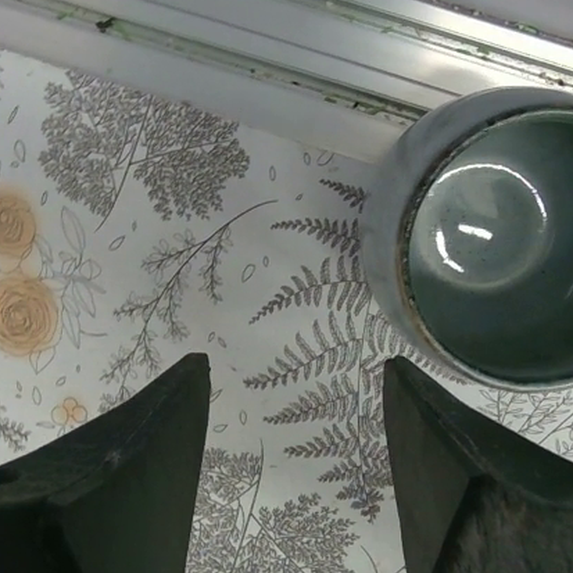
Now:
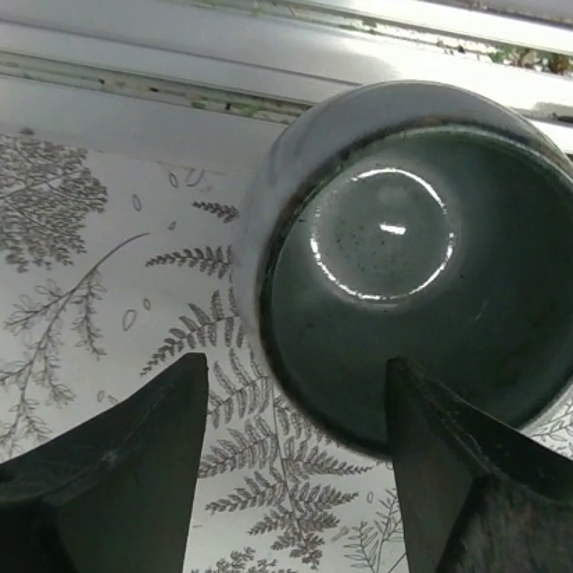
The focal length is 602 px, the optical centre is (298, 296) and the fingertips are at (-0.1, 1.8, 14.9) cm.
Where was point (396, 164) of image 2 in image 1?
[504, 162]
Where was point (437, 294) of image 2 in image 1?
[519, 283]
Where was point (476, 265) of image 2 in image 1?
[558, 262]
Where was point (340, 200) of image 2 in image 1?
[450, 188]
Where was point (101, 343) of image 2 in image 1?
[221, 290]
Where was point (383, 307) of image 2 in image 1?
[470, 288]
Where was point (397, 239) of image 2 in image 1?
[492, 231]
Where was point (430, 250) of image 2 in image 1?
[519, 244]
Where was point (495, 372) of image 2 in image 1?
[570, 342]
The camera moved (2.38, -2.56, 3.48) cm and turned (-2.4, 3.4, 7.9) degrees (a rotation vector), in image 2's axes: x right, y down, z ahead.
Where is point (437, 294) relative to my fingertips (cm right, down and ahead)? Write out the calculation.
Same point in image 1: (519, 283)
Lens distortion: small
Without the rotation = (519, 283) rotated by (2.4, -3.4, -7.9) degrees = (474, 231)
Disparity in y = 231 − 294 = -63 px
Pixels from centre = 231 − 296 = -65 px
Depth = (focal length × move down − pixels from centre × move ahead) ÷ disparity = (602 × (-2.56) − (-65) × 3.48) ÷ (-63) = (-1541.12 − (-226.2)) ÷ (-63) = -1314.92 ÷ (-63) = 20.9 cm
Right of the camera = (x − centre x) × depth ÷ focal length = (437 − 298) × 20.9 ÷ 602 = 4.8 cm
Down from the camera = (y − centre y) × depth ÷ focal length = (294 − 296) × 20.9 ÷ 602 = -0.1 cm
From the fingertips = (right, down, depth) − fingertips = (4.8, -0.1, 20.9) − (-0.1, 1.8, 14.9) = (4.9, -1.9, 6.0) cm
Would the fingertips close on that exact spot? no
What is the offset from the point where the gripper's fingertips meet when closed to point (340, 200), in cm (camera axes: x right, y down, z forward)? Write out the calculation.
Same point in image 1: (450, 188)
Lens distortion: small
Without the rotation = (450, 188) rotated by (2.4, -3.4, -7.9) degrees = (396, 146)
Disparity in x = 396 − 340 = 56 px
Pixels from centre = 396 − 298 = 98 px
Depth = (focal length × move right − pixels from centre × move ahead) ÷ disparity = (602 × 2.38 − 98 × 3.48) ÷ 56 = (1432.76 − 341.04) ÷ 56 = 1091.72 ÷ 56 = 19.5 cm
Right of the camera = (x − centre x) × depth ÷ focal length = (340 − 298) × 19.5 ÷ 602 = 1.4 cm
Down from the camera = (y − centre y) × depth ÷ focal length = (200 − 296) × 19.5 ÷ 602 = -3.1 cm
From the fingertips = (right, down, depth) − fingertips = (1.4, -3.1, 19.5) − (-0.1, 1.8, 14.9) = (1.5, -4.9, 4.6) cm
Would the fingertips close on that exact spot? no
